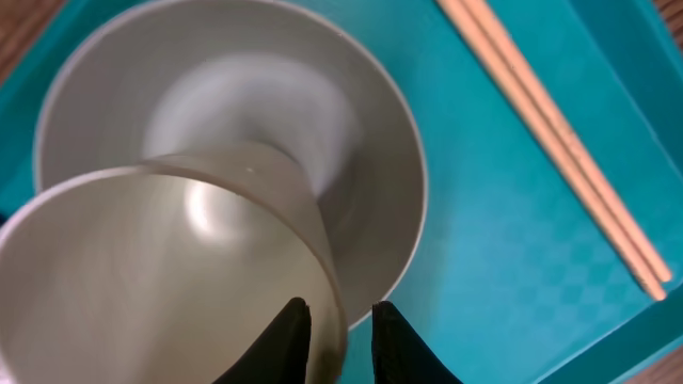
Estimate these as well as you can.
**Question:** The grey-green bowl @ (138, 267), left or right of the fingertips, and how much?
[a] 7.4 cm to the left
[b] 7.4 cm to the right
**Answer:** a

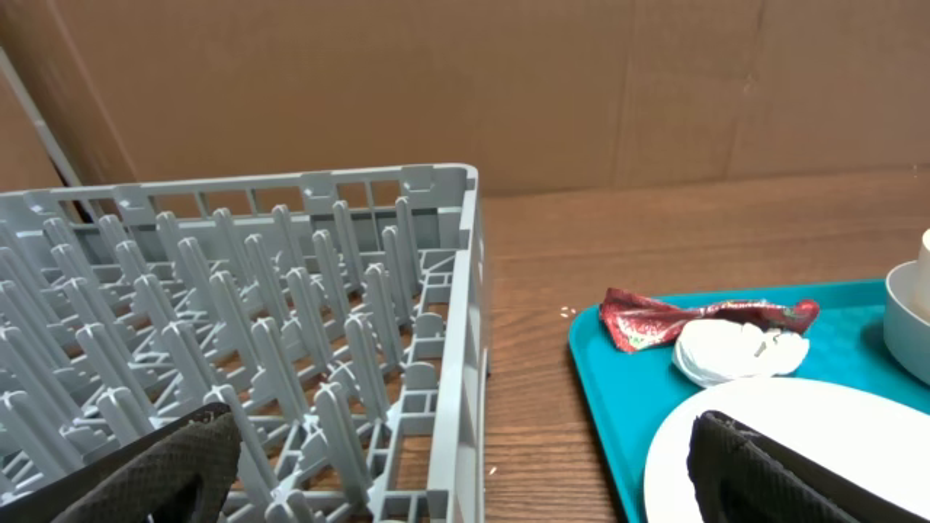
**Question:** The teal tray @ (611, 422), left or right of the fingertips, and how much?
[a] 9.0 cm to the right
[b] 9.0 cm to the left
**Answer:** a

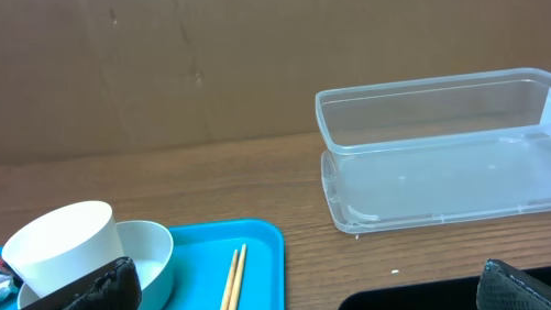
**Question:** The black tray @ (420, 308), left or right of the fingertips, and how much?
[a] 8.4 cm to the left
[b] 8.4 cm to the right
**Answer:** b

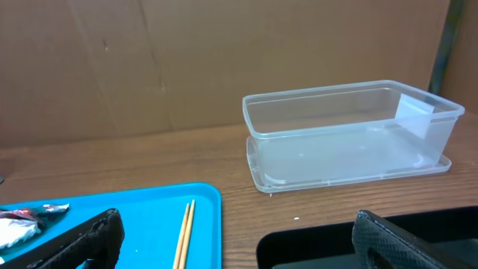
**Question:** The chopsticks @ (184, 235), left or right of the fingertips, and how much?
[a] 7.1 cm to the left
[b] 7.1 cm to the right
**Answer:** a

